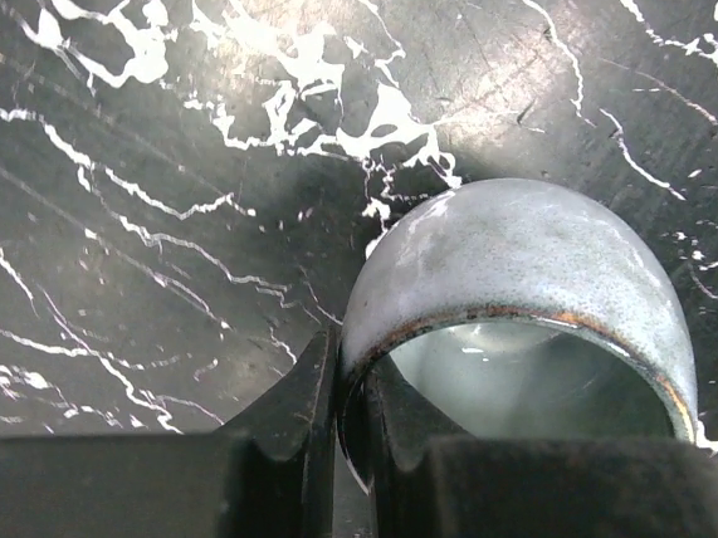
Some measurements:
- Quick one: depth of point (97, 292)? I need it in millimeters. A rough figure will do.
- 187 mm.
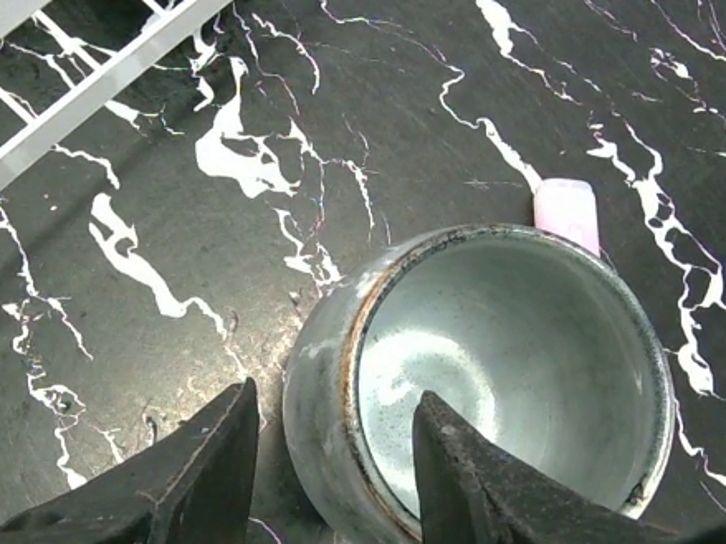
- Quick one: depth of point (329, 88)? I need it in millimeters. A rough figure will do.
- 256 mm.
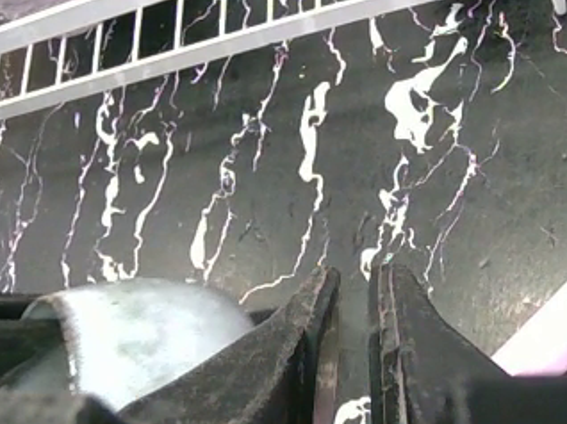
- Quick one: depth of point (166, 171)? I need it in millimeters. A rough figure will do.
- 399 mm.
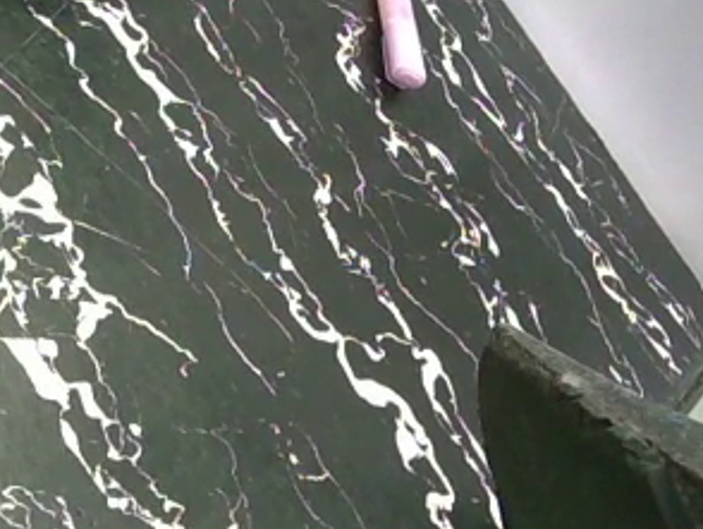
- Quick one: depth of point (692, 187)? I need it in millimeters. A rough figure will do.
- 743 mm.
